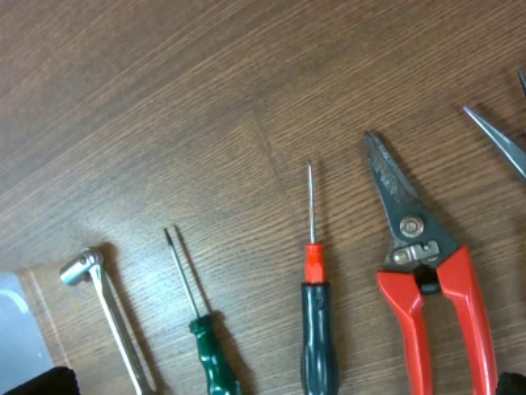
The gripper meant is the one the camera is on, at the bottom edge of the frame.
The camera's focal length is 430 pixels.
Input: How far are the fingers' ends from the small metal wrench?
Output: Approximately 0.253 metres
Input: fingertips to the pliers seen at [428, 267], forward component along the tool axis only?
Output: Approximately 0.132 metres
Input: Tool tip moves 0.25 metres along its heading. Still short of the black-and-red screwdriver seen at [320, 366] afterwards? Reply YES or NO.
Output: NO
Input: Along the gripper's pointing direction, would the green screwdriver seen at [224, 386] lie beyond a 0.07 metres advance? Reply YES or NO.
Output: YES
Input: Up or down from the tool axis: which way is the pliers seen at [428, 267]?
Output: Down
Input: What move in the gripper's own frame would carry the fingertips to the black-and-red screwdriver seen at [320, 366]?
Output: Right: 0.019 metres, down: 0.100 metres, forward: 0.120 metres
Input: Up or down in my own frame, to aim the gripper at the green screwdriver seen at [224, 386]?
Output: Down
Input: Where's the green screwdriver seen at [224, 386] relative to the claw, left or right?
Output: Left
